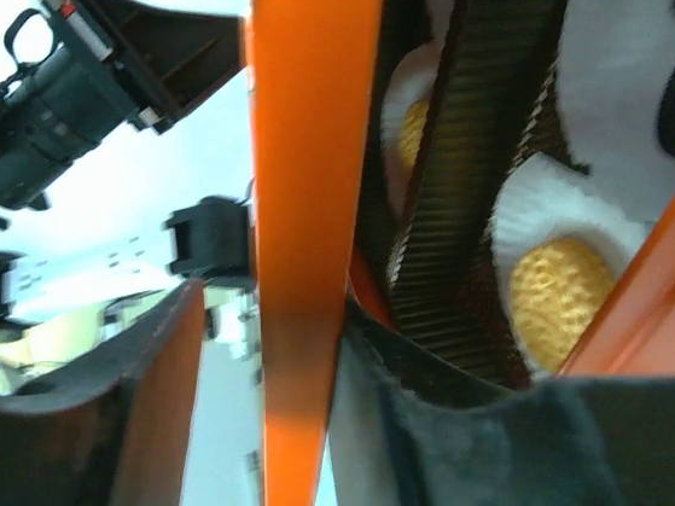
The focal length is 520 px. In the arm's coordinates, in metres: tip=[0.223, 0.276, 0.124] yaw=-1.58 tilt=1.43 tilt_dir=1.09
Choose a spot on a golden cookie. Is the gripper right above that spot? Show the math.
Golden cookie: pixel (556, 289)
Going straight down, the gripper lands at: (620, 253)
Gap right in the image ≈ -0.017 m
Gap up in the image ≈ -0.022 m
Image right, in the arm's axes = (cos(yaw), sin(yaw)) = (cos(-1.58), sin(-1.58)) = (-0.009, -1.000)
Image up, in the arm's axes = (-sin(yaw), cos(yaw)) = (1.000, -0.009)
Move = gap right * image right + gap up * image up = -0.017 * (-0.009, -1.000) + (-0.022) * (1.000, -0.009) = (-0.022, 0.017) m
Target = tip + move = (0.223, 0.276) + (-0.022, 0.017) = (0.201, 0.293) m
Length of the move = sqrt((-0.022)^2 + 0.017^2) = 0.028 m
Lined up (within 0.02 m)? 0.028 >= 0.02, so no
